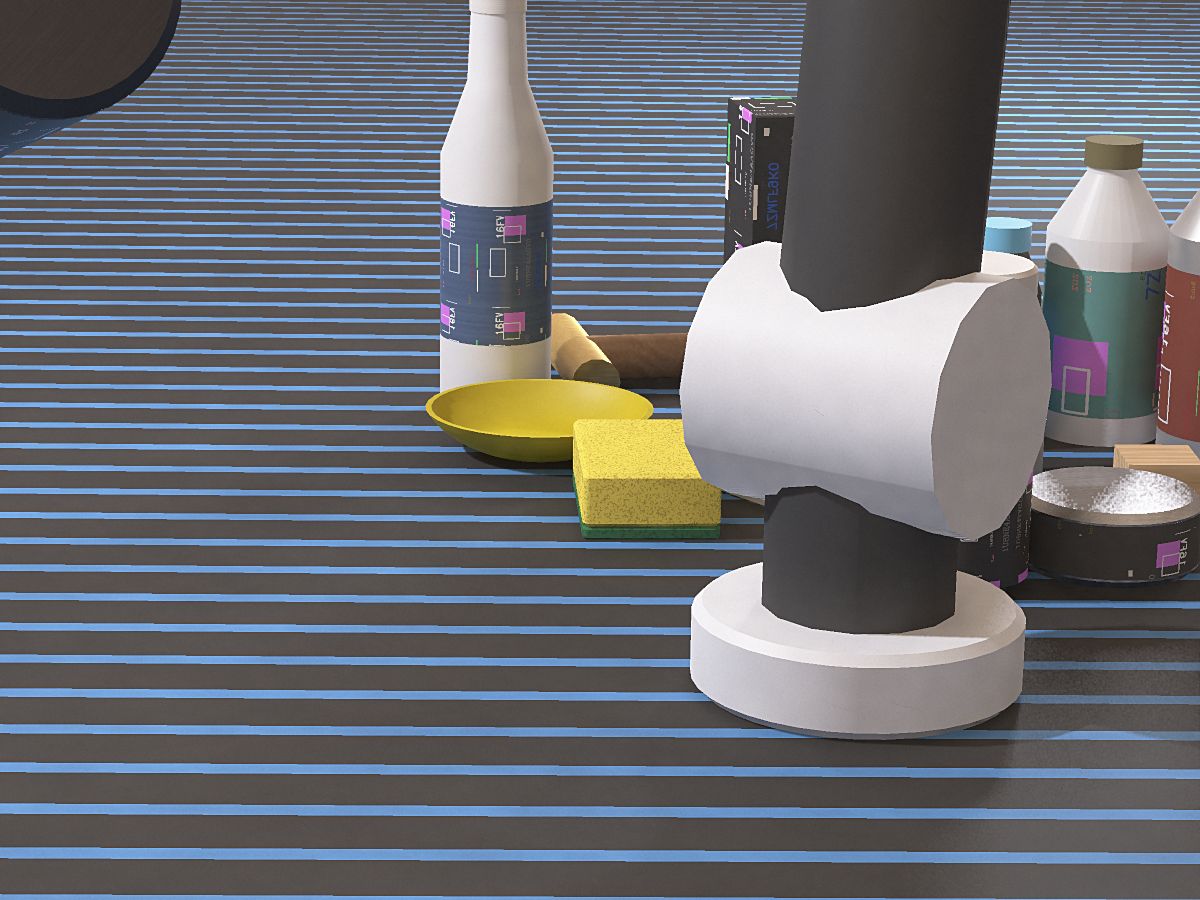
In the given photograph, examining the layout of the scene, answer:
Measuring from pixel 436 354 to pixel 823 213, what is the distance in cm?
62.8

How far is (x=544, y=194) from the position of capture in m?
1.66

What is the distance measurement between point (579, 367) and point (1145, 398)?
0.991 feet

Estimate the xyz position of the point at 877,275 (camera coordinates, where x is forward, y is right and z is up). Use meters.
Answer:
(1.207, 0.107, 0.067)

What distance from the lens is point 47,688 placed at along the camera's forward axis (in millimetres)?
1266

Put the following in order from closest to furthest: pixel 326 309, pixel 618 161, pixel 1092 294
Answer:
pixel 1092 294 < pixel 326 309 < pixel 618 161

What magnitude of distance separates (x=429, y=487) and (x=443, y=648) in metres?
0.24

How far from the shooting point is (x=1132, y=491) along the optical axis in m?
1.44

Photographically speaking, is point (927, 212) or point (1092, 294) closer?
point (927, 212)

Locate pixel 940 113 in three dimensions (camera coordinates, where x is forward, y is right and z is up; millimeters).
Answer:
(1199, 130, 128)

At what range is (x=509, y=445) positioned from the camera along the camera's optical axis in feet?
5.15

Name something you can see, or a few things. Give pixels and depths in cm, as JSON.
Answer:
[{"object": "sponge", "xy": [640, 482], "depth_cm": 146.5}, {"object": "bowl", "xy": [530, 415], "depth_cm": 166.1}]

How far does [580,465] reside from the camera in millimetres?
1490

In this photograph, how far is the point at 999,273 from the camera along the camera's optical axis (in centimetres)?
135.9

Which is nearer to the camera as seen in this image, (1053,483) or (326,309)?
(1053,483)

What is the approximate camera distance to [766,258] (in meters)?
1.25

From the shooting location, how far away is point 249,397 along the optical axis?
1714mm

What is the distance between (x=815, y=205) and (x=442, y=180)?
48.1 centimetres
